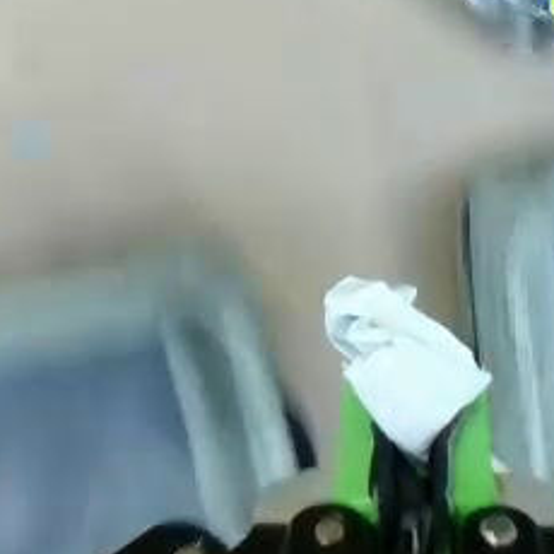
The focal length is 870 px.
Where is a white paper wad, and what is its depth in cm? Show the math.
Location: (405, 355)
Edge pixels: (355, 393), (433, 321)
Span in the image = √((433 − 355)² + (393 − 321)²) = 106 px
True span ≈ 1.7 cm
Distance = focal length × true span ÷ span in the image = 870 × 1.7 ÷ 106 = 14.0 cm
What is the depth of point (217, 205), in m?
0.34
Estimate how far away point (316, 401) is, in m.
0.36
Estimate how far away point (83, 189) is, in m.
0.34
